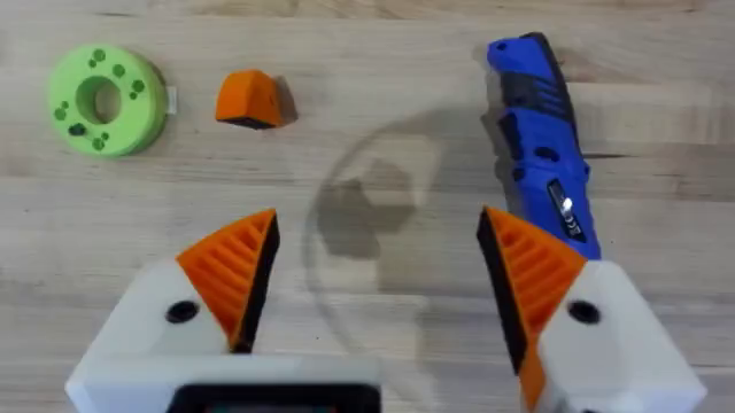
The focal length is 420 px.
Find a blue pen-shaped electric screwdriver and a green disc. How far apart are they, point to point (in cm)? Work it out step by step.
Blue pen-shaped electric screwdriver: at (536, 122), depth ≈ 30.2 cm
Green disc: at (98, 64), depth ≈ 32.8 cm
Difference in the image plane ≈ 33.6 cm
Depth difference = 32.8 − 30.2 = 2.6 cm
Total distance = √(difference in the image plane² + depth difference²) = √(33.6² + 2.6²) = 33.7 cm
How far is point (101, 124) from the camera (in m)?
0.340
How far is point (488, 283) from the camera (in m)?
0.352
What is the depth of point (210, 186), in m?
0.354
